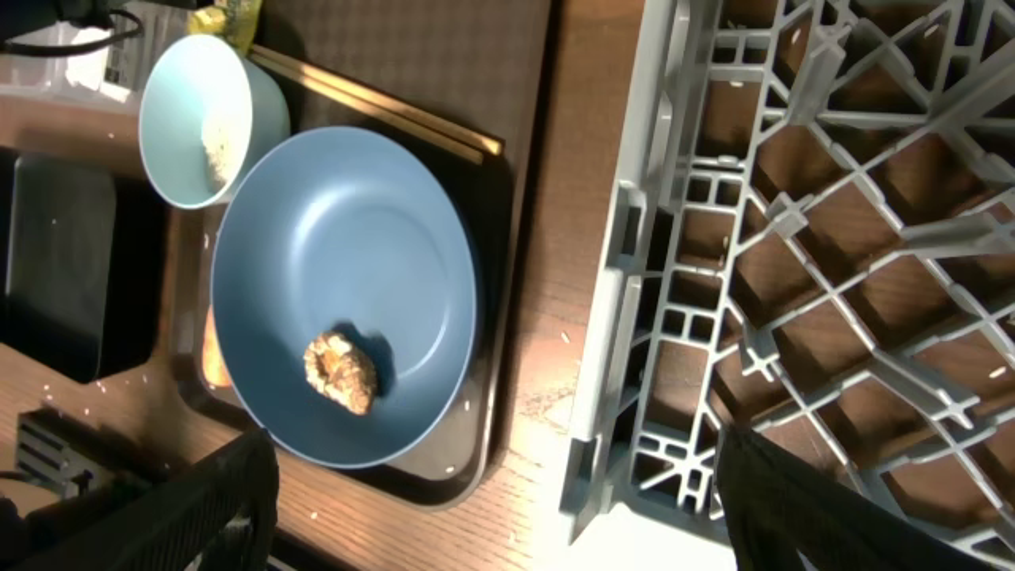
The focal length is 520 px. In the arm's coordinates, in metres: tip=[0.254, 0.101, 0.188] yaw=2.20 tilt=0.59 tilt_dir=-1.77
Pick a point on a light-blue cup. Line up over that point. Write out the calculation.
Light-blue cup: pixel (206, 81)
Spot straight below the gripper: (630, 367)
Error right in the image: about -0.326 m
Error up in the image: about 0.183 m
Image right, in the arm's axes = (cos(yaw), sin(yaw)) = (cos(2.20), sin(2.20)) = (-0.589, 0.808)
Image up, in the arm's axes = (-sin(yaw), cos(yaw)) = (-0.808, -0.589)
Move = error right * image right + error up * image up = -0.326 * (-0.589, 0.808) + 0.183 * (-0.808, -0.589) = (0.044, -0.371) m
Target = tip + move = (0.254, 0.101) + (0.044, -0.371) = (0.298, -0.270) m
Distance to move = sqrt(0.044^2 + (-0.371)^2) = 0.374 m
Lined up before moving (within 0.02 m)? 0.374 >= 0.02, so no
